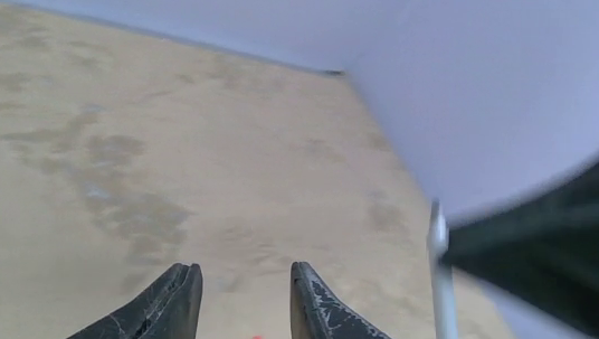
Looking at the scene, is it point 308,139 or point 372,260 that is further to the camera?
point 308,139

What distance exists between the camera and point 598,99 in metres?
0.704

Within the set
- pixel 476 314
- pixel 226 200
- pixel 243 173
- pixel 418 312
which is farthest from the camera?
pixel 476 314

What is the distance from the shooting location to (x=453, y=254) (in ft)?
0.670

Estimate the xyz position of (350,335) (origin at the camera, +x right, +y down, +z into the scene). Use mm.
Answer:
(9, 31, 90)

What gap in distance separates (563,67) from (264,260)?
1.780 ft

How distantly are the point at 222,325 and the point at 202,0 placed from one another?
0.446 meters

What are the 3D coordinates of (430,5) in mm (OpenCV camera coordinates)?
(228, -288, 874)

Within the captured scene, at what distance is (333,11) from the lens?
0.814m

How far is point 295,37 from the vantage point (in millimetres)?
818

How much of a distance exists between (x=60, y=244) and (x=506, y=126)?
67.4cm

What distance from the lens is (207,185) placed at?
0.507 meters

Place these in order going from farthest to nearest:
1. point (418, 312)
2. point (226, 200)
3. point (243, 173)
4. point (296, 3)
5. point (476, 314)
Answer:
point (296, 3) > point (476, 314) > point (418, 312) > point (243, 173) > point (226, 200)

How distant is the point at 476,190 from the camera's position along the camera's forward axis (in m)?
0.809

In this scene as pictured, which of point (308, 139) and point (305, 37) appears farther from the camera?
point (305, 37)

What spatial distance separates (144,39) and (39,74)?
6.79 inches

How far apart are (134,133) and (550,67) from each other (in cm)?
61.1

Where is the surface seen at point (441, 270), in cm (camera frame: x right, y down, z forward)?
(6.0, 4.3, 20.8)

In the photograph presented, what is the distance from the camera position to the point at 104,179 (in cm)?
42.6

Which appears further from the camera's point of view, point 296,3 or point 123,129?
point 296,3

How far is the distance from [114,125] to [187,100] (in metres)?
0.123

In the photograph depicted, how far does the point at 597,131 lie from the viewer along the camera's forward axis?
0.702 meters

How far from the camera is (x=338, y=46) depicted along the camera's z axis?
35.37 inches
